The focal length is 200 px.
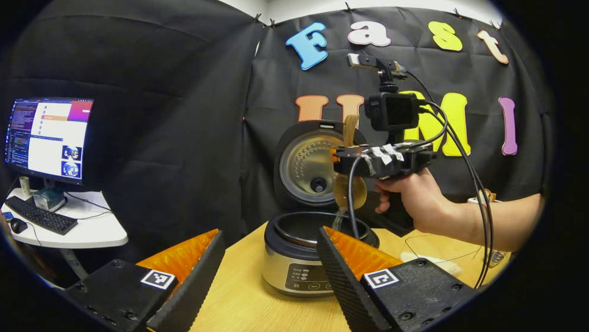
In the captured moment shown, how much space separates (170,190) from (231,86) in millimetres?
648

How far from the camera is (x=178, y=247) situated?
0.10 metres

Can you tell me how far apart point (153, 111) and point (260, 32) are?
92.0 centimetres

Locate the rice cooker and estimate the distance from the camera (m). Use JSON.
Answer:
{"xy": [293, 269], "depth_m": 0.250}

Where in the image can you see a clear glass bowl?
[497, 259]

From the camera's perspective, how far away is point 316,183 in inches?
18.34

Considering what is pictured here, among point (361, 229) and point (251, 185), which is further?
point (251, 185)

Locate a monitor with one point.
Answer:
(50,138)

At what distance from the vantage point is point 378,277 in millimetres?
71

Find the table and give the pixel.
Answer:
(246,311)

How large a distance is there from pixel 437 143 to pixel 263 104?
829 millimetres

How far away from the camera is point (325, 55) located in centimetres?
81.0

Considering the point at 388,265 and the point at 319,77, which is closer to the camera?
the point at 388,265

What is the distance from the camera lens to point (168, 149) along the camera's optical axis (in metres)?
0.66

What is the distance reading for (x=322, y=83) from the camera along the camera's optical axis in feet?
2.72

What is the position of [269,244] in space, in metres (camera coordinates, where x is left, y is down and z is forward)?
(0.039, 0.150, 0.291)

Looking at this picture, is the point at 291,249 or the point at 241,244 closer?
the point at 291,249

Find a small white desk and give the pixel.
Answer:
(75, 233)

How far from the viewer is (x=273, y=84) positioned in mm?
905

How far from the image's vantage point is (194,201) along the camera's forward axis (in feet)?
2.49

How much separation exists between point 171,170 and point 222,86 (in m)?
0.52

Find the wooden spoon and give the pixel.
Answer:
[360, 194]

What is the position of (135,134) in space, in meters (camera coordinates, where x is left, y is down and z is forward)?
(0.617, -0.125, 0.539)
